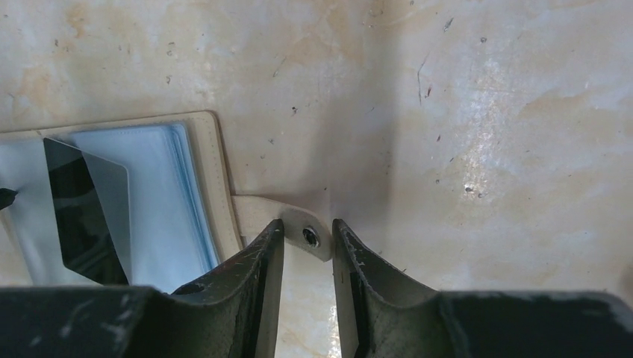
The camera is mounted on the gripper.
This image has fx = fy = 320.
Q1. What's the 3D distance the spot at 395,18 to the spot at 269,89?
A1. Estimated: 2.2 inches.

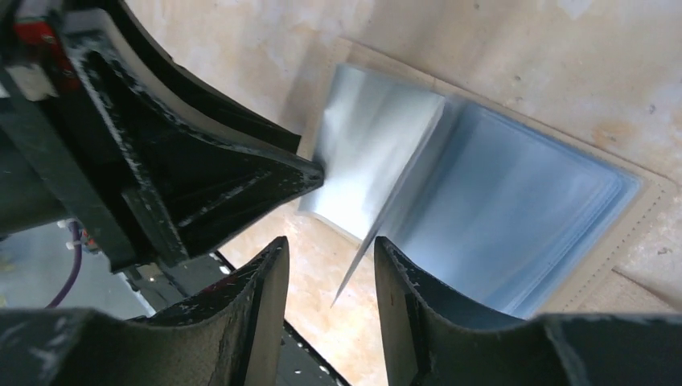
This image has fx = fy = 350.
Q2. What's the 3D distance the spot at 117,84 to the spot at 388,352?
A2. Estimated: 4.6 inches.

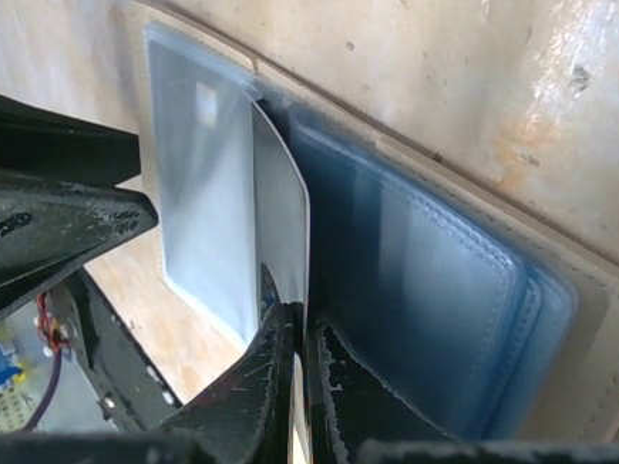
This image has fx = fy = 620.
Q3. What's the 3D distance the spot at 201,434 to the spot at 327,124?
A3. Estimated: 2.9 inches.

